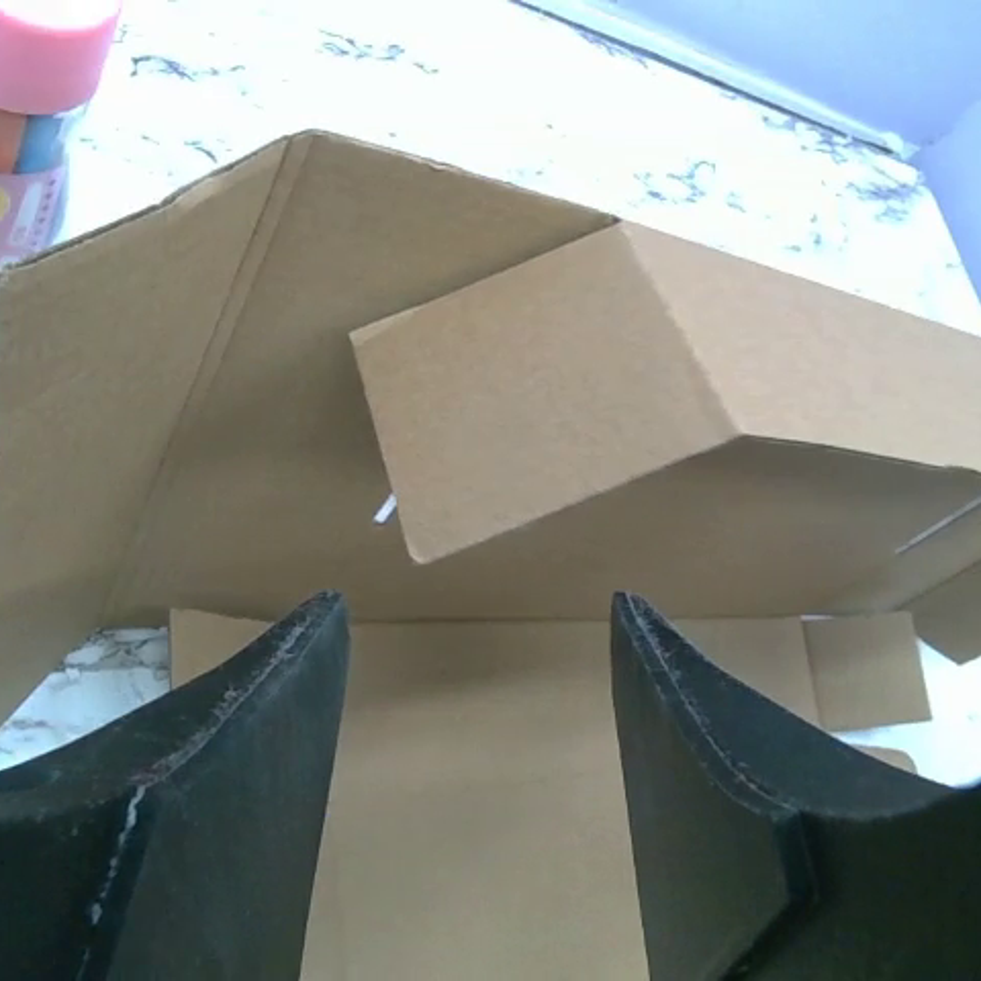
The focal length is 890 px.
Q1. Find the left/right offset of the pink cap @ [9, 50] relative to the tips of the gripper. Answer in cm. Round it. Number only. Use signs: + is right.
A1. -10

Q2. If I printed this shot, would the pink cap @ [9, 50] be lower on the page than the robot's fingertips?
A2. no

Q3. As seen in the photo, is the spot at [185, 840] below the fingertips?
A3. yes

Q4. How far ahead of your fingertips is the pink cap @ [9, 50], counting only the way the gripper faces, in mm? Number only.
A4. 114

